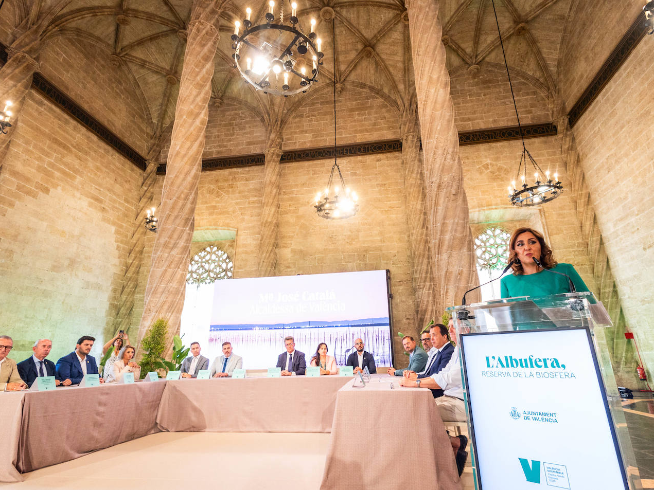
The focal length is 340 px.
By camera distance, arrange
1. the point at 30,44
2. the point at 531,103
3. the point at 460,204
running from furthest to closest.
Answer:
1. the point at 531,103
2. the point at 30,44
3. the point at 460,204

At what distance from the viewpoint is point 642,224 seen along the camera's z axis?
7.29 meters

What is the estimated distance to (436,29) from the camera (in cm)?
596

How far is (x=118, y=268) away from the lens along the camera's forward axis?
34.1 ft

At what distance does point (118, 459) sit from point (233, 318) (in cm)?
579

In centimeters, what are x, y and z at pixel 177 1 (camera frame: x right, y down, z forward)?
(-441, -717, 989)

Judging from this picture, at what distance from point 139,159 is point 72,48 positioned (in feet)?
11.5

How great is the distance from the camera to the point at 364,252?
1010 centimetres

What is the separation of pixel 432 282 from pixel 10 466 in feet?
27.4

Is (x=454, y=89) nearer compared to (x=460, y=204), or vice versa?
(x=460, y=204)

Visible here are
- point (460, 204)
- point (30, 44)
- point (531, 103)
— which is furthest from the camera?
point (531, 103)

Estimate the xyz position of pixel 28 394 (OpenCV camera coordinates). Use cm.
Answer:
(-230, 115, 256)

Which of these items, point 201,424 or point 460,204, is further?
point 460,204

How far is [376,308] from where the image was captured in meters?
8.13

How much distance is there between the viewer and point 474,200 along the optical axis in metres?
10.0

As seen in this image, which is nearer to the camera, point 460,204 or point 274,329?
point 460,204

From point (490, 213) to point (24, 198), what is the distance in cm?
1220

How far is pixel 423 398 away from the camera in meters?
2.30

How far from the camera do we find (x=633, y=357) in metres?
7.68

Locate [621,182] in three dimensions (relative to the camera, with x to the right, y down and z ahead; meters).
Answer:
(6.75, -1.44, 7.94)

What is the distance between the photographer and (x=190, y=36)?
286 inches

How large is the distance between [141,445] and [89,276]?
25.2 ft

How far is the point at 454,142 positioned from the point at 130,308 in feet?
33.4
